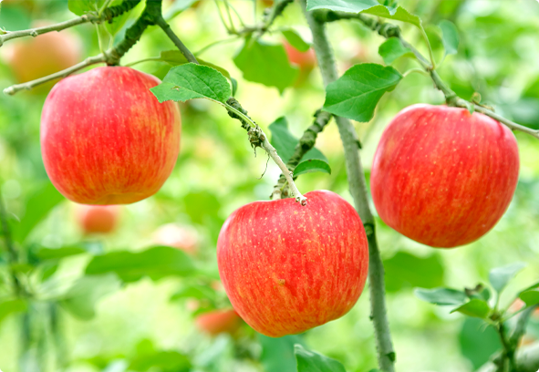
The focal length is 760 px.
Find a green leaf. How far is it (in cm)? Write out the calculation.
Location: (142, 263)
Edge pixels: (86, 267), (191, 262)
Size in the image = √((191 − 86)² + (267 − 262)²) = 105 px
Physical size ≈ 9.4 cm
Distance = focal length × physical size ÷ size in the image = 760 × 9.4 ÷ 105 = 68.0 cm
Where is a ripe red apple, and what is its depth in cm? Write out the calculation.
Location: (292, 262)
Edge pixels: (224, 285), (365, 238)
Size in the image = √((365 − 224)² + (285 − 238)²) = 149 px
Physical size ≈ 8.1 cm
Distance = focal length × physical size ÷ size in the image = 760 × 8.1 ÷ 149 = 41.3 cm
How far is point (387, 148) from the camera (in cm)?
47.6
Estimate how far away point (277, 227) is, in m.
0.41
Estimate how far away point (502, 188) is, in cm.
46.0
